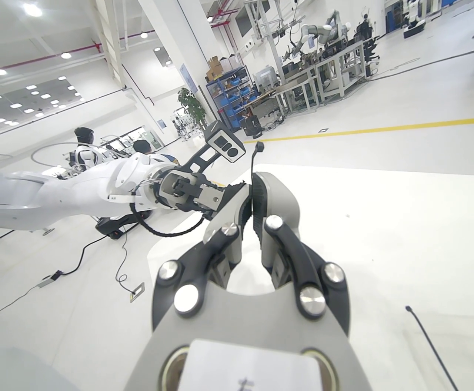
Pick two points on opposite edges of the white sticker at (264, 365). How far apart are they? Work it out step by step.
True size ≈ 3.6 cm
Opposite edges: (184, 365), (318, 365)
Apparent size = 318 - 184 = 134 px
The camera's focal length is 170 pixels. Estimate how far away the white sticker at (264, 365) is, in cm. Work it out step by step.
Depth = focal length · true size / apparent size = 170 · 3.6 / 134 = 4.6 cm
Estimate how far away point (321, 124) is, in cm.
273.1
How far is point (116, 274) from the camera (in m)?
1.799
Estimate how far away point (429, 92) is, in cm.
201.4
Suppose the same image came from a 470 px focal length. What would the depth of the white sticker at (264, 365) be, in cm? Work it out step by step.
Depth = focal length · true size / apparent size = 470 · 3.6 / 134 = 12.6 cm
